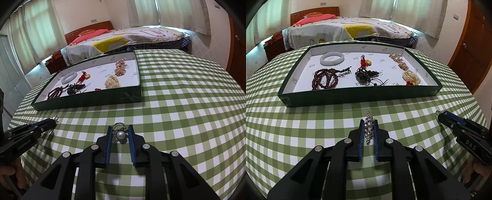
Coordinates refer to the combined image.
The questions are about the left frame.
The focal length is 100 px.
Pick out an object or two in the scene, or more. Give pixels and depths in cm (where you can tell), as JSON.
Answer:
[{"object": "tray", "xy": [86, 101], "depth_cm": 16.9}, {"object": "green-white checked cloth", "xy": [184, 100], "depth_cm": 14.5}, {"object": "pearl ring", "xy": [120, 134]}]

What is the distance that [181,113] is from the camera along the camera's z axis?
5.03 inches

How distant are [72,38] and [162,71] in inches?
100.27

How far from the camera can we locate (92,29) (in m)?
1.940

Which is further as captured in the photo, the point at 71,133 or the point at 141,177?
the point at 71,133

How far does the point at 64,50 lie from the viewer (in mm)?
1774

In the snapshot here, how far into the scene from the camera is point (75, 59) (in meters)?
1.056

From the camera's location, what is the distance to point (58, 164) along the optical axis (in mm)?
44

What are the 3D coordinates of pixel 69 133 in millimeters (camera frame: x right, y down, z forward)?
(-95, 58, 139)

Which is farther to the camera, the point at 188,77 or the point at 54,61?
the point at 54,61

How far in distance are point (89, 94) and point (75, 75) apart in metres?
0.203

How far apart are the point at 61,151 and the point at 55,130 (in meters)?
0.055

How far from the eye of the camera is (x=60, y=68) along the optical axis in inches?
67.76

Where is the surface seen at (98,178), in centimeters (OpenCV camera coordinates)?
(-3.0, 9.6, 8.3)

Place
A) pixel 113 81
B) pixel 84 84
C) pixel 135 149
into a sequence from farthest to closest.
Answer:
pixel 84 84
pixel 113 81
pixel 135 149

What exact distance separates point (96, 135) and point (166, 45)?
3.298 feet

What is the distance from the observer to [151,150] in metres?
0.067

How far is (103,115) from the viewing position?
15.6cm
